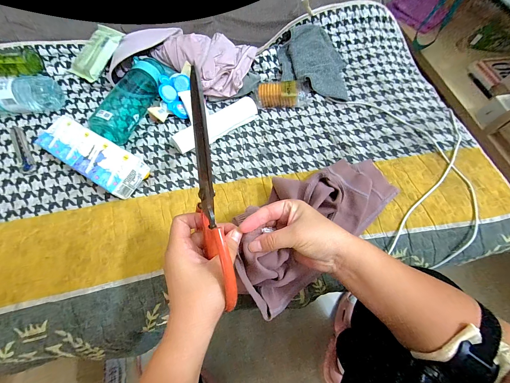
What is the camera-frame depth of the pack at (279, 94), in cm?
51.8
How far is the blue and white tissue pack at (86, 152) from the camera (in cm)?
41.4
